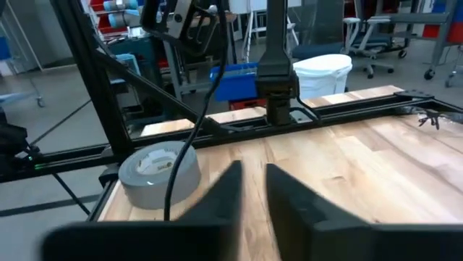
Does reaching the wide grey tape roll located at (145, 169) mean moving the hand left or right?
left
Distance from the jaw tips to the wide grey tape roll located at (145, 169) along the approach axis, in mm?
270
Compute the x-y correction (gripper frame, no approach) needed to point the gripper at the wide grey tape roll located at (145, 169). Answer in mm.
left 166, then down 152
